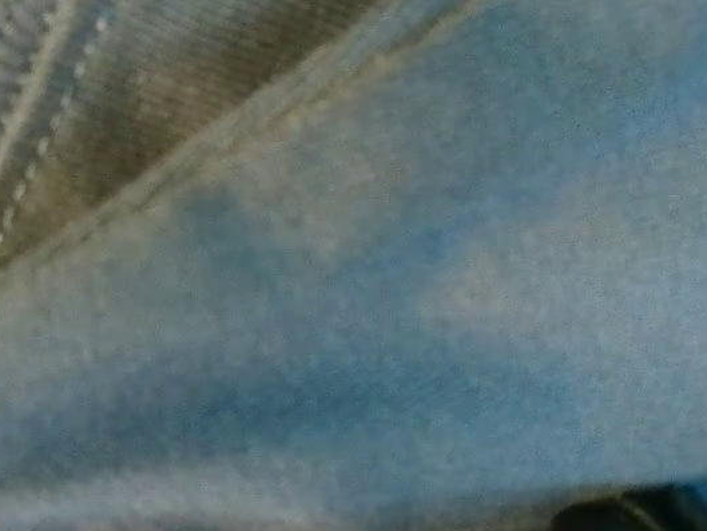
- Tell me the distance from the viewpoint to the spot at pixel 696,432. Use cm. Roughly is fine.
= 11
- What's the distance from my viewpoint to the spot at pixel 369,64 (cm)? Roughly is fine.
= 10
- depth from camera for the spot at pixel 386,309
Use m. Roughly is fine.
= 0.10
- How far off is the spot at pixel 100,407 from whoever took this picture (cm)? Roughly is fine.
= 9
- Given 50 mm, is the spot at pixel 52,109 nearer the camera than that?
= No.
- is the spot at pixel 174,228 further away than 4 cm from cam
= Yes.
